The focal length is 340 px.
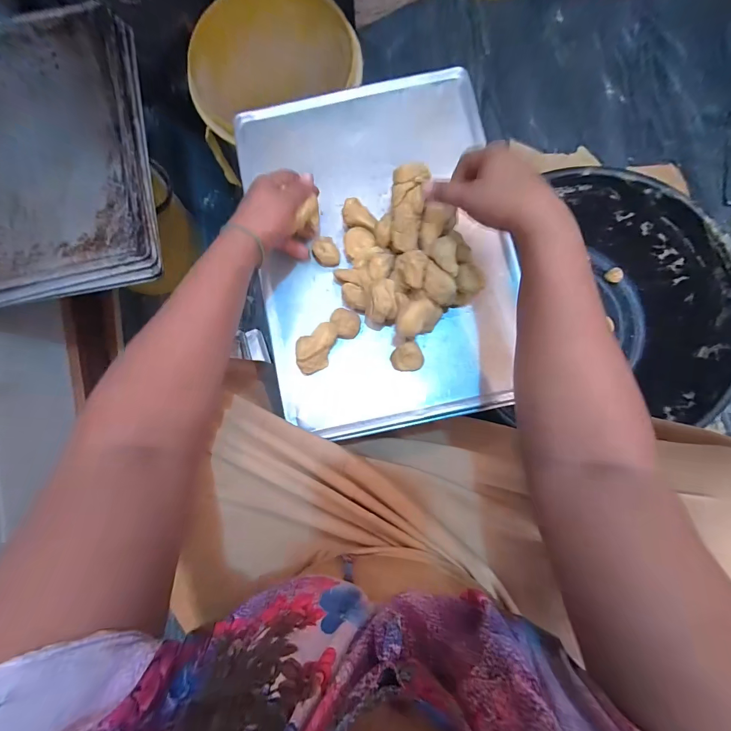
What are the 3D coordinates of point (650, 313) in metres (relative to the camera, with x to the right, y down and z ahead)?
(0.648, -0.119, 0.765)

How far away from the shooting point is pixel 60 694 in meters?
0.14

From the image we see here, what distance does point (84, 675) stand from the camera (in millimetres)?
145

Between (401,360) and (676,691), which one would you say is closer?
(676,691)

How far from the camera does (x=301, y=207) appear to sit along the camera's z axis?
0.38 m

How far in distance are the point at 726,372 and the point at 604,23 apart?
2.965 ft

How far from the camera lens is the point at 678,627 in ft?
0.59

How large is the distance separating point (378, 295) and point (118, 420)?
0.867 ft

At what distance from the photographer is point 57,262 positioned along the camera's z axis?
49.1 cm

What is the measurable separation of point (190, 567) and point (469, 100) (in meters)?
0.66

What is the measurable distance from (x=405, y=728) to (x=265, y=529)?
0.737 feet

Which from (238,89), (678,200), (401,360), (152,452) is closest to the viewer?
(152,452)

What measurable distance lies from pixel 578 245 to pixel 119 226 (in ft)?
1.95

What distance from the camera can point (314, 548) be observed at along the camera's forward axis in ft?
1.24

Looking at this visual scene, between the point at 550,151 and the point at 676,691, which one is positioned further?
the point at 550,151

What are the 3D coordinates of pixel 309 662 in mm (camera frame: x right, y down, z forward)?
(-35, 183, 208)

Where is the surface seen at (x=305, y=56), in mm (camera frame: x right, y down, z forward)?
(-103, -530, 578)

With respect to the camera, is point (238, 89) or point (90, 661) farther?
point (238, 89)

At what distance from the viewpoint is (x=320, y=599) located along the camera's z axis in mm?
256

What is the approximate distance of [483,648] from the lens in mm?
216

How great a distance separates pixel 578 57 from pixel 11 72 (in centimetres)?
119.2

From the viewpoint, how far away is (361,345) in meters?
0.44

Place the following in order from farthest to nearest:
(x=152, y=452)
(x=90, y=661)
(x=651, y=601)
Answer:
(x=152, y=452) > (x=651, y=601) > (x=90, y=661)
